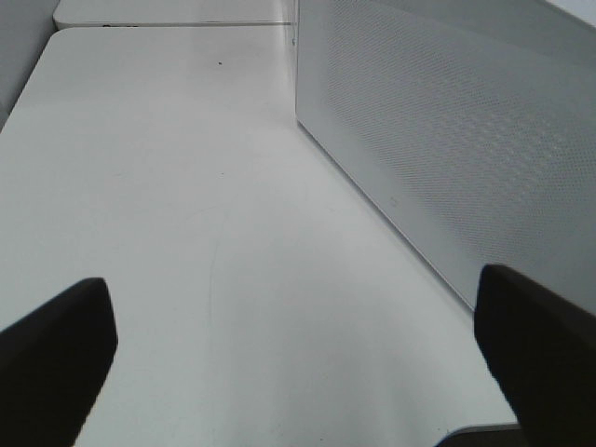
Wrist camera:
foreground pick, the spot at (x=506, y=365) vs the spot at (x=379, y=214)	The spot at (x=506, y=365)
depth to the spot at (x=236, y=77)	61.3 centimeters
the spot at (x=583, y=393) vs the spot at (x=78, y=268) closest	The spot at (x=583, y=393)
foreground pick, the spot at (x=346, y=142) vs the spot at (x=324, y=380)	The spot at (x=324, y=380)
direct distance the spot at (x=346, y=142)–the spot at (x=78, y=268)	27.8 centimeters
